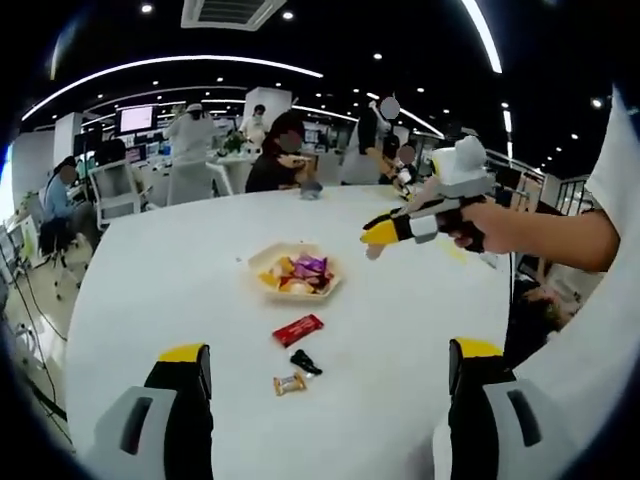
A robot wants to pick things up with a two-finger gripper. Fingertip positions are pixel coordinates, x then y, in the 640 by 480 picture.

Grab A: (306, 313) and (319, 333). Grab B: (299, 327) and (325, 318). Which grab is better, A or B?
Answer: A

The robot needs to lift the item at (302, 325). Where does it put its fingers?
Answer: [[287, 316], [311, 347]]

